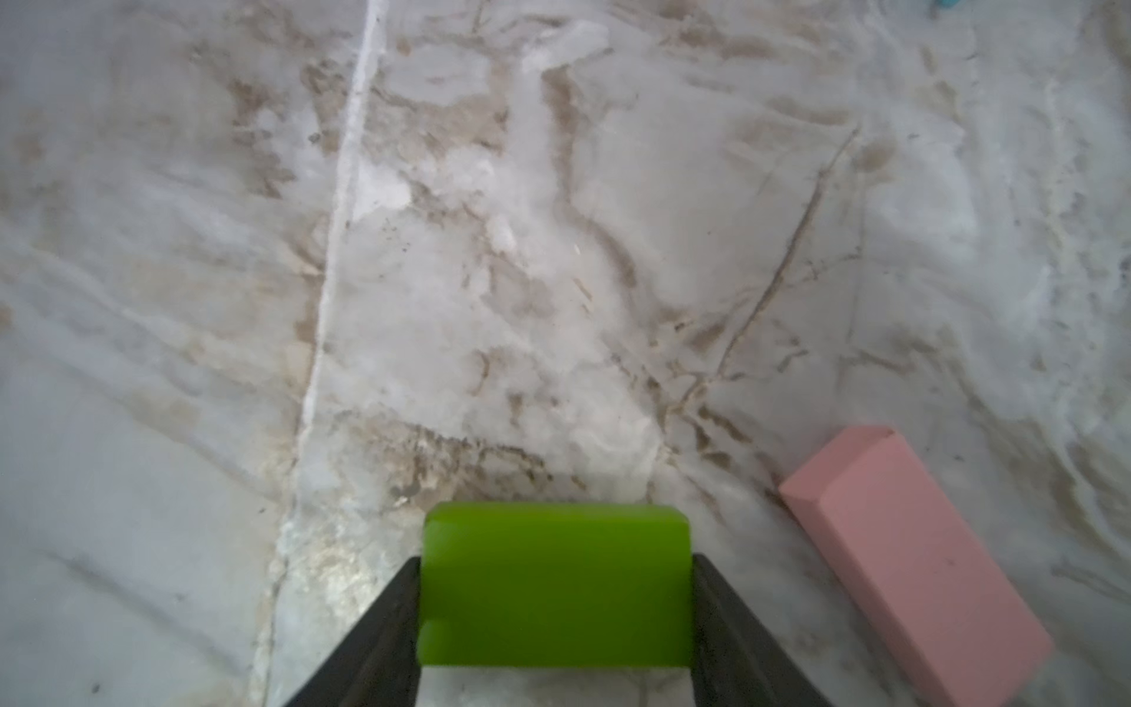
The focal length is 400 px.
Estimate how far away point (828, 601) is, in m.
0.11
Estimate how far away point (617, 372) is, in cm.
11.4
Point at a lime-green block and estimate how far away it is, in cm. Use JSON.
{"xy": [555, 580], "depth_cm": 8.6}
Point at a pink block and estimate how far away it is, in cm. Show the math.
Position in the image: (912, 564)
Opposite edges: (862, 611), (972, 531)
Span in pixels = √((972 − 862)² + (611 − 531)²) = 136 px
Real span ≈ 3.2 cm
Depth = focal length × real span / span in pixels = 400 × 3.2 / 136 = 9.4 cm
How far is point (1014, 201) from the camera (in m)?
0.13
